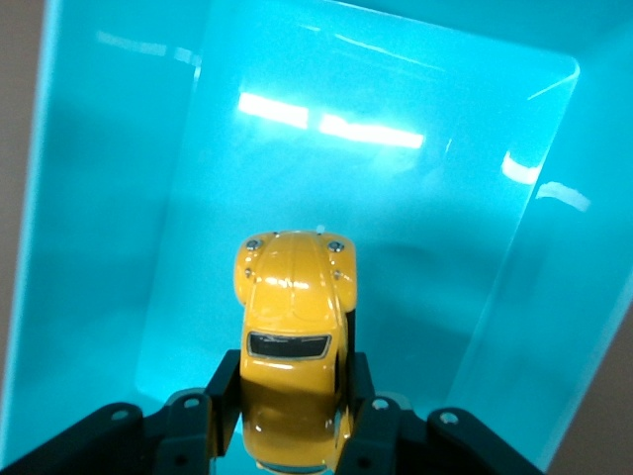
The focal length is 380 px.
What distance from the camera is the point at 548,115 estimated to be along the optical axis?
8.51 inches

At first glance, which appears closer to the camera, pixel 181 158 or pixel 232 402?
pixel 232 402

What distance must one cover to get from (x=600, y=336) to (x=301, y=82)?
0.673 feet

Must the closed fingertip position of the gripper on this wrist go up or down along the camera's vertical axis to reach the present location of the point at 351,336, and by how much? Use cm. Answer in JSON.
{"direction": "up", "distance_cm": 2.4}

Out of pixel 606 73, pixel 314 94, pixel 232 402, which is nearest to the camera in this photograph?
pixel 232 402

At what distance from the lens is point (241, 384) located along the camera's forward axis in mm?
140

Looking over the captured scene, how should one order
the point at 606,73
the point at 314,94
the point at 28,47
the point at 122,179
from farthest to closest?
the point at 28,47
the point at 314,94
the point at 122,179
the point at 606,73

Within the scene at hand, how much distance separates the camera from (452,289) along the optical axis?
0.792 feet

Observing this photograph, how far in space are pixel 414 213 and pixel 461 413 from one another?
0.485 ft

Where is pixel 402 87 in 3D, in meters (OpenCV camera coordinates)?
(0.050, -0.093, 0.230)

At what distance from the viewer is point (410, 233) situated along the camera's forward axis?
24.2cm

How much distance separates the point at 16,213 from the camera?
0.291 metres

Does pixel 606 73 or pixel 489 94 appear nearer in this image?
pixel 606 73

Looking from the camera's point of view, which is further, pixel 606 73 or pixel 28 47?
pixel 28 47

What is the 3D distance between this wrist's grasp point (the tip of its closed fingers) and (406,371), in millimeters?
116

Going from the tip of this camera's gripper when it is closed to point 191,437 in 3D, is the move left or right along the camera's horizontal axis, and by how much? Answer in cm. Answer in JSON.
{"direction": "left", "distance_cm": 2.2}

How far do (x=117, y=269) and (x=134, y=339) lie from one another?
0.214ft

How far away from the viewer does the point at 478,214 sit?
0.232 meters

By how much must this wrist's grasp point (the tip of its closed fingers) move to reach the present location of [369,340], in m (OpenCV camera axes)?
(0.044, 0.004, 0.093)

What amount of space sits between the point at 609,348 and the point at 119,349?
12.44 inches

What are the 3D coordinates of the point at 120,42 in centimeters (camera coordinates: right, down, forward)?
(-10.1, -10.1, 19.2)

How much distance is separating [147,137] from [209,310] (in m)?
0.124

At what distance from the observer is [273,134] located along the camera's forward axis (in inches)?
9.81

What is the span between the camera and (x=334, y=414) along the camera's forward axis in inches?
5.45

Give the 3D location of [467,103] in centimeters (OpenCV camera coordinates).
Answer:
(8.7, -8.1, 22.4)

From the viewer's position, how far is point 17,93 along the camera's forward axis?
27.4 centimetres

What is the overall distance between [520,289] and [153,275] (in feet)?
0.790
